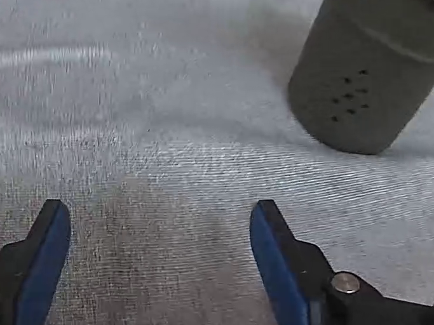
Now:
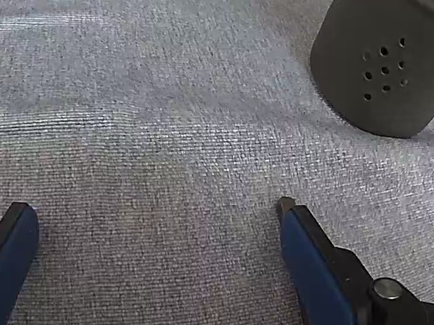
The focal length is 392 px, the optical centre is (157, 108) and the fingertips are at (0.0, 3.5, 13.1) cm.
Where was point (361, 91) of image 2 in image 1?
[329, 114]
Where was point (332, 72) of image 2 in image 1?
[305, 98]
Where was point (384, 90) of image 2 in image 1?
[349, 113]
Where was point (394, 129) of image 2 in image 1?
[361, 146]
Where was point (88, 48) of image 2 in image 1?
[99, 78]
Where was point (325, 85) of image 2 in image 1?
[299, 110]
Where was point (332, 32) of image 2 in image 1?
[306, 64]
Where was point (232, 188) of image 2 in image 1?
[220, 195]
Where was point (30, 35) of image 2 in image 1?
[48, 65]
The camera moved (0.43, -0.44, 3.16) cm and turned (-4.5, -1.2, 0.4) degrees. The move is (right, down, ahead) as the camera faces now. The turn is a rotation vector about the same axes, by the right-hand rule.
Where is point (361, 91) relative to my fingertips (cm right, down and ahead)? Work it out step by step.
Match in image 1: (329, 114)
Lens distortion: too large to triangulate
Estimated depth: about 15.0 cm
Right of the camera: about 8.7 cm
Down from the camera: about -0.8 cm
Offset = (right, down, depth) - fingertips = (8.7, -0.8, 15.0) - (0.0, 3.5, 13.1) = (8.7, -4.3, 1.9) cm
If I closed now, would that point be between the fingertips? no
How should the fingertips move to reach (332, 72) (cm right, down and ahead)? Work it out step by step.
Match in image 1: (305, 98)
Lens distortion: too large to triangulate
Estimated depth: about 16.1 cm
Right of the camera: about 7.8 cm
Down from the camera: about -1.6 cm
Offset = (right, down, depth) - fingertips = (7.8, -1.6, 16.1) - (0.0, 3.5, 13.1) = (7.8, -5.1, 3.0) cm
If I closed now, would that point be between the fingertips? no
